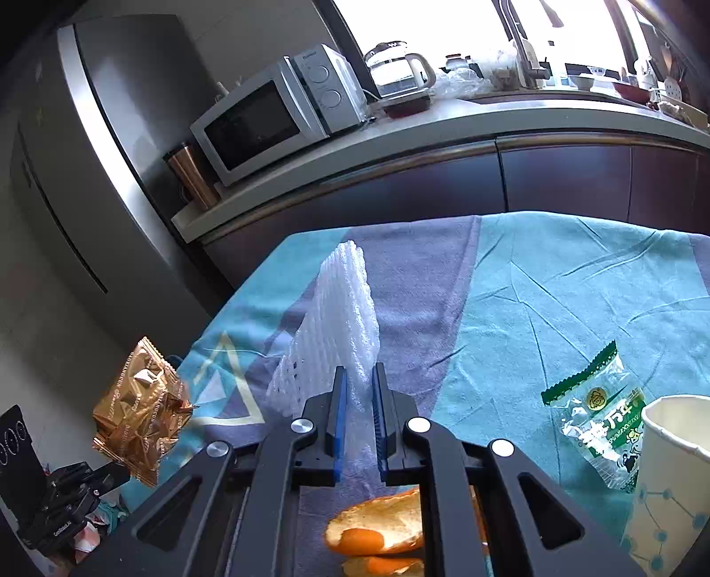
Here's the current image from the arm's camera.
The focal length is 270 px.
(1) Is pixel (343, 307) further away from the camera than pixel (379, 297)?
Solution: No.
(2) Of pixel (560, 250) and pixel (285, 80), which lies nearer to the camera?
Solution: pixel (560, 250)
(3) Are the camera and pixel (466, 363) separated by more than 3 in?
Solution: Yes.
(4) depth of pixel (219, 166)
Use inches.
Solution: 25.7
